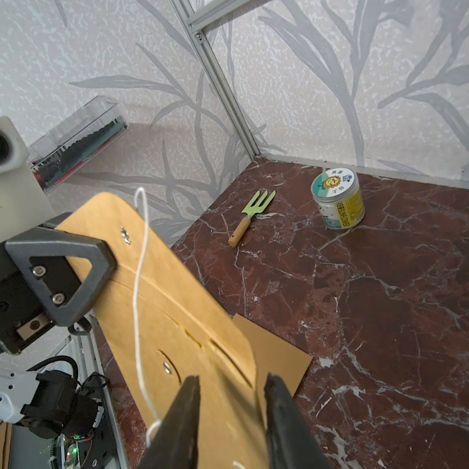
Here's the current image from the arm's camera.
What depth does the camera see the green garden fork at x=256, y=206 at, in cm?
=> 70.6 cm
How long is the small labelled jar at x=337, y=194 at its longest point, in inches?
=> 4.4 in
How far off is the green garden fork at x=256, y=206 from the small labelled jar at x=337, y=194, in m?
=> 0.262 m
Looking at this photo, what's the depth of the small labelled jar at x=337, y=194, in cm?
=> 47.6 cm
